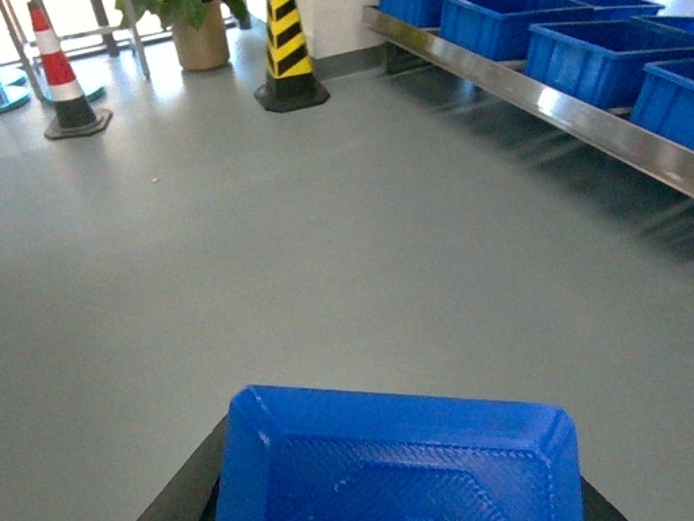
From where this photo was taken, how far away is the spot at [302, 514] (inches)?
2.4 inches from the camera.
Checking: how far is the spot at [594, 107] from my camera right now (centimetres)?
It's roughly 168.2 centimetres from the lens.
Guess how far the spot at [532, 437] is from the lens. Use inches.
The depth is 2.6 inches.
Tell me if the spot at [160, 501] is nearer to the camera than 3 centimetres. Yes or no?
no
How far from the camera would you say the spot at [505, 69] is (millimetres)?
1962 millimetres from the camera.
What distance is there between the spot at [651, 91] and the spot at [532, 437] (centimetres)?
Best guess: 175.9 centimetres.
